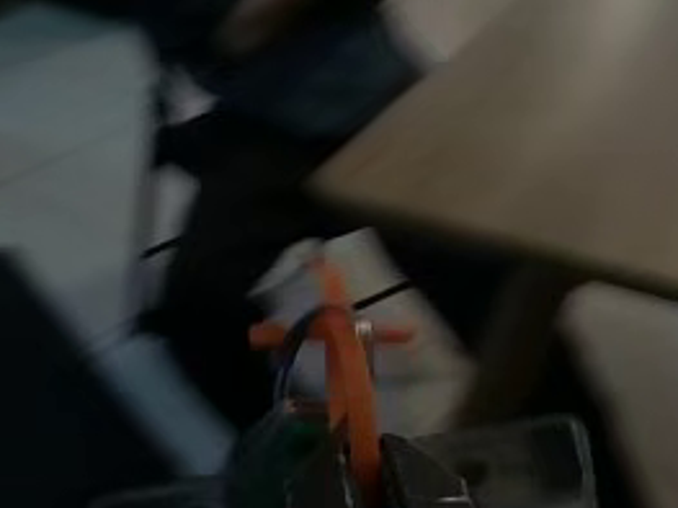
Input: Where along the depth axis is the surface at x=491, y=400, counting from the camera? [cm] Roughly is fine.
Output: around 83 cm
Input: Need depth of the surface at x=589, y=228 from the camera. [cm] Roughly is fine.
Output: around 66 cm
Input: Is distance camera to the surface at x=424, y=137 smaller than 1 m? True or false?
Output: true
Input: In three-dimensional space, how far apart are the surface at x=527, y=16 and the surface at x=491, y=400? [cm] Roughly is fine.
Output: around 37 cm
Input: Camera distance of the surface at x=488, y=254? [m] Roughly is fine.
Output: around 0.66 m
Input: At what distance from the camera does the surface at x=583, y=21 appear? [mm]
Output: around 968 mm
